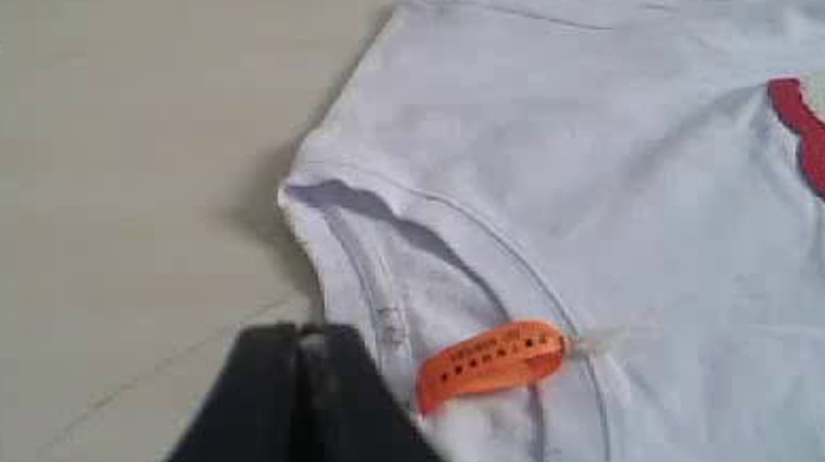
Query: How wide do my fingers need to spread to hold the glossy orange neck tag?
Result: About 1.7 centimetres across.
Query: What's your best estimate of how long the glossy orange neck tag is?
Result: around 4.8 centimetres
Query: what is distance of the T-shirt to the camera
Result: The T-shirt sits about 43.4 centimetres away.
